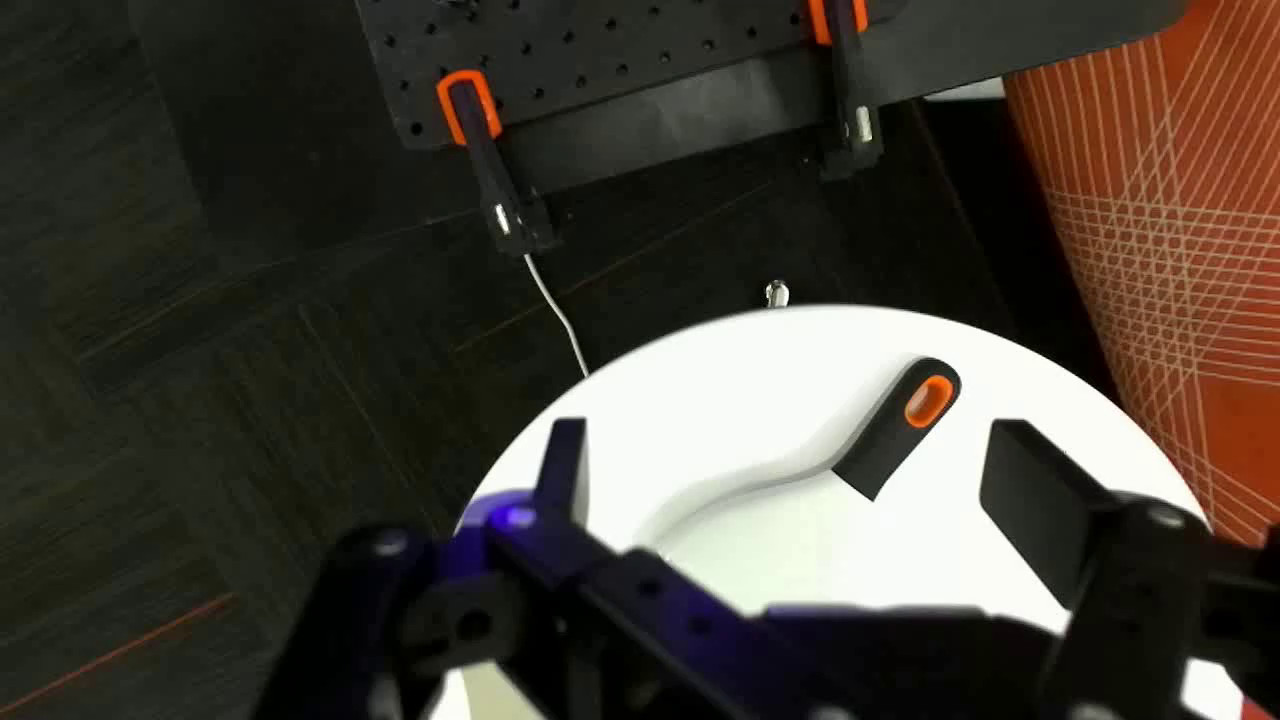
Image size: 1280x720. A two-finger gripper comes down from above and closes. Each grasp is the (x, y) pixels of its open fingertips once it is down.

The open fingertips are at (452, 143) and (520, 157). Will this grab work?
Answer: Yes

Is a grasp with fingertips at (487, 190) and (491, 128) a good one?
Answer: No

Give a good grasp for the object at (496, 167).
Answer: [[461, 170], [517, 148]]

